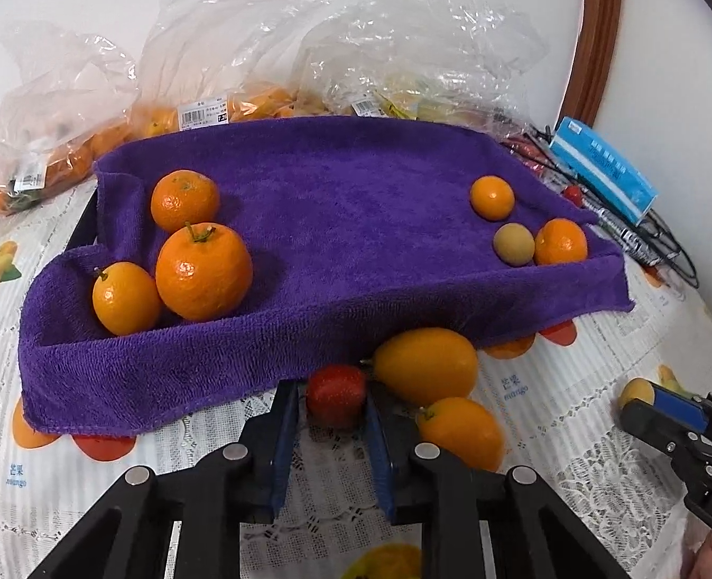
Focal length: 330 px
- d(the tan fruit at pixel (513,242), pixel (368,68)) (inches): 8.3
- pixel (269,576) depth from viewpoint (inches): 2.9
- estimated depth of the tan fruit at pixel (513,242) (inches): 7.3
- farther target (the small red fruit at pixel (336,394), the purple towel at pixel (334,215)): purple towel
